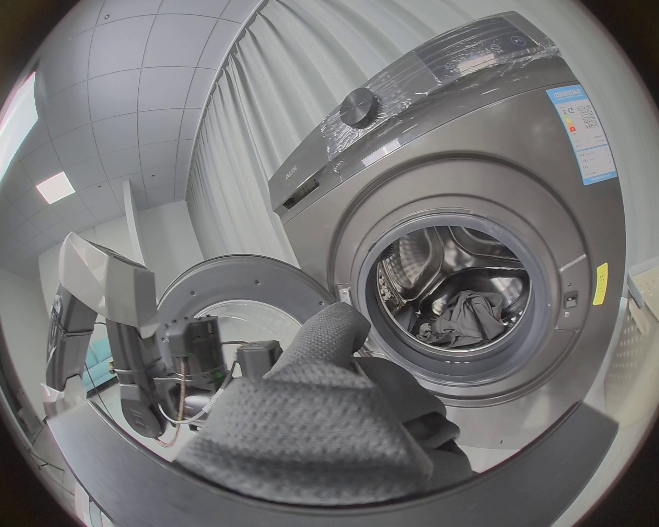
Operator: Pixel column 198, row 394 or pixel column 375, row 194, which one's closer?
Robot: pixel column 198, row 394
Operator: Verify: pixel column 445, row 361 has smaller depth from the camera than pixel column 180, row 182.
Robot: yes
Operator: Please estimate how far pixel column 375, row 194 lies from pixel column 444, row 186. In centimeters, please. No need to be exact.
Robot: 10 cm
Operator: Estimate the distance between the camera and pixel column 448, row 331. In centimeters, please. No need to be exact.
Robot: 37 cm
Operator: Of the two, pixel column 231, row 327 and pixel column 444, row 186, which one is farther back?
Robot: pixel column 231, row 327
